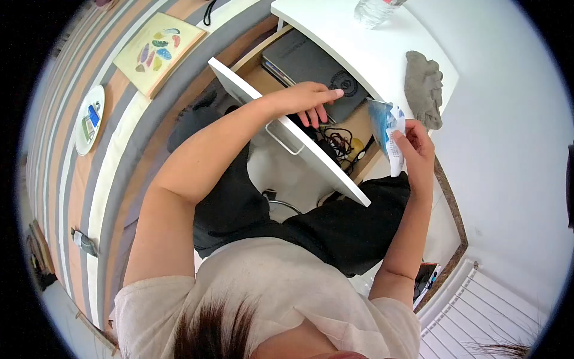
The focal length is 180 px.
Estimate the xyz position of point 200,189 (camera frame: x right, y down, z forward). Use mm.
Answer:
(-131, 13, 257)

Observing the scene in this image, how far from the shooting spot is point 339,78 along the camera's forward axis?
0.378m

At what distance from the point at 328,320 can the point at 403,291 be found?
0.210m

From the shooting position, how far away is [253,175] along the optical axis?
76.5 centimetres

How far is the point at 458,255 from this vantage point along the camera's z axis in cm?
104.4

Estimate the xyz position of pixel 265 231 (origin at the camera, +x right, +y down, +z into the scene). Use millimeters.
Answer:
(-61, 140, 483)

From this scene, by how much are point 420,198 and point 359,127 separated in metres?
0.288

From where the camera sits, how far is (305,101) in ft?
0.879

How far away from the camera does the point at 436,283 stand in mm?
1033

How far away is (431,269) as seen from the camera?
627 mm

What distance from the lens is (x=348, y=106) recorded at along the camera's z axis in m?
0.394

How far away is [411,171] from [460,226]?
1.399 m

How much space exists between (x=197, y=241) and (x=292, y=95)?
1.146 feet

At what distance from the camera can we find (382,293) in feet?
0.895

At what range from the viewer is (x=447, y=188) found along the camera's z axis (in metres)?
0.842

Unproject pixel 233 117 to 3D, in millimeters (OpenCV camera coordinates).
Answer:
(-78, -90, 248)
